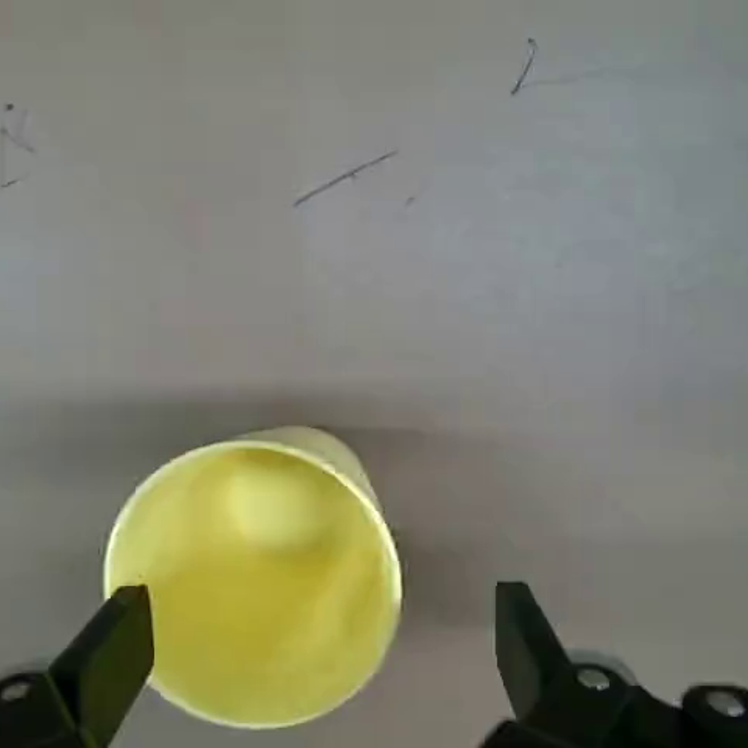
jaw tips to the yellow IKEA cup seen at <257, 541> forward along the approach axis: 2.6 in
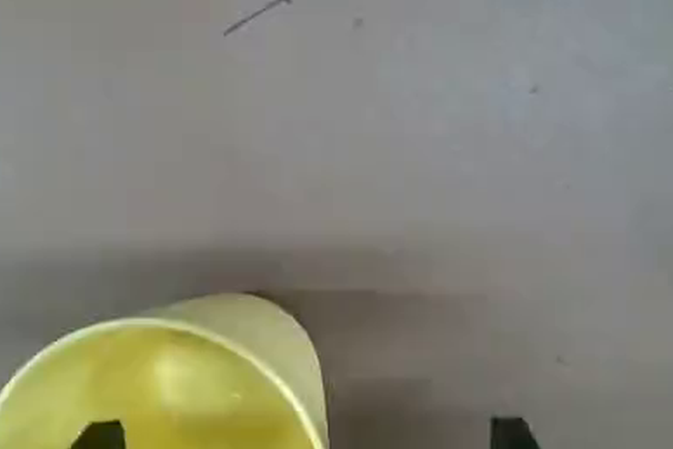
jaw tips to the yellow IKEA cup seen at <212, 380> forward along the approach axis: 2.2 in
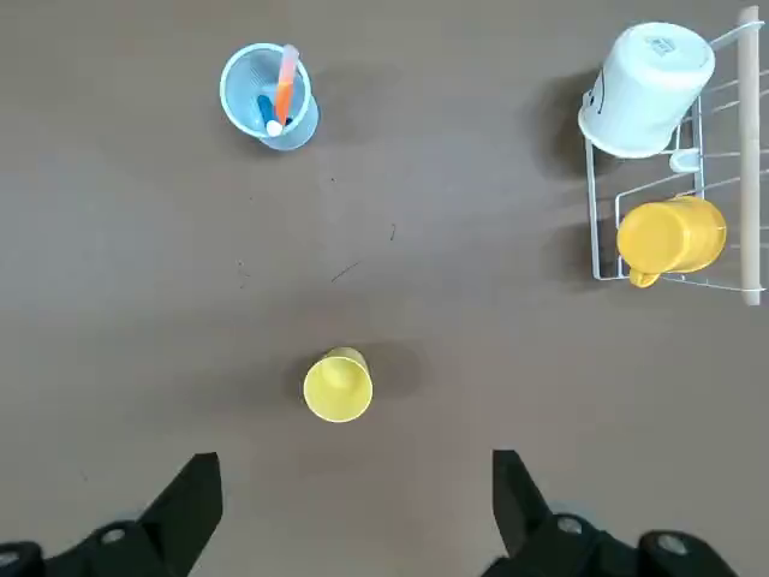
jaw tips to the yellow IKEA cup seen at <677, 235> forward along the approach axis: 10.5 in
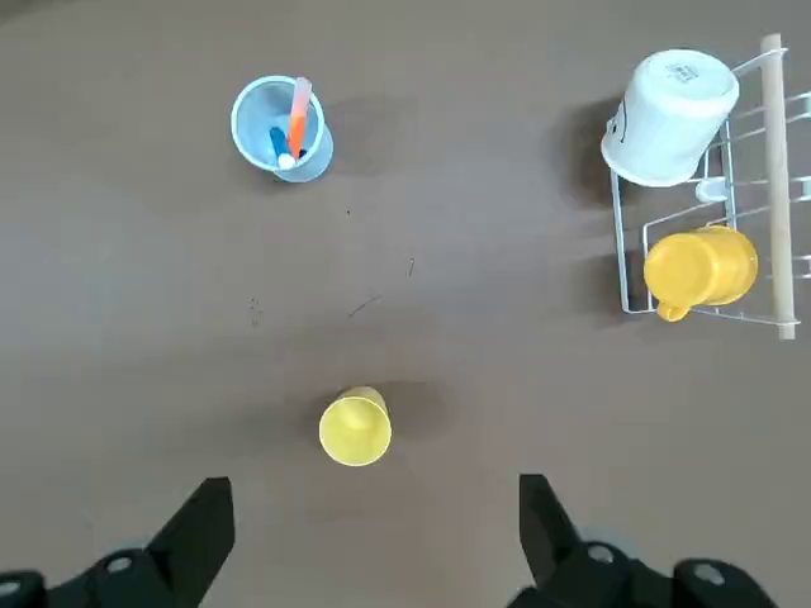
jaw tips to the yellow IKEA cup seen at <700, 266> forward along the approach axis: 10.7 in
